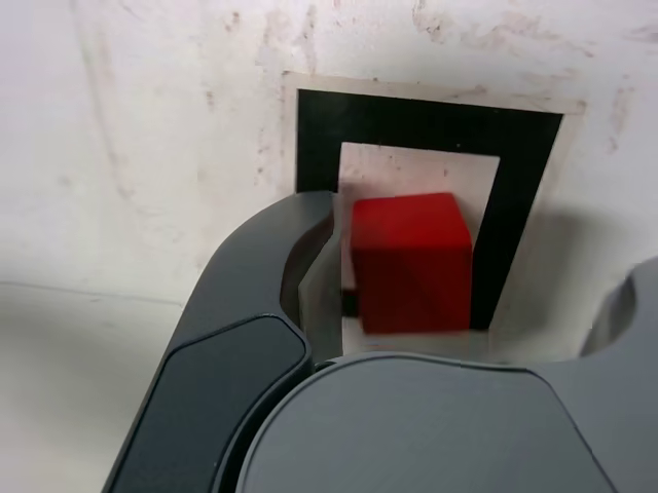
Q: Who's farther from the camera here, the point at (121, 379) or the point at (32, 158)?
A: the point at (121, 379)
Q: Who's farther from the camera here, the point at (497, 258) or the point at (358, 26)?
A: the point at (497, 258)
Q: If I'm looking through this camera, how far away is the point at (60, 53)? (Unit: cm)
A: 15 cm
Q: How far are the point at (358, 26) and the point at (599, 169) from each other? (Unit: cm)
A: 11 cm
